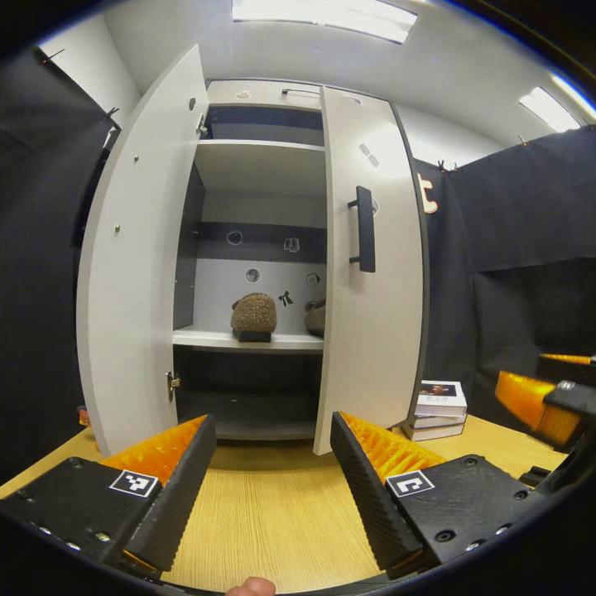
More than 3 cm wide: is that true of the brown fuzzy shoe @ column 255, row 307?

yes

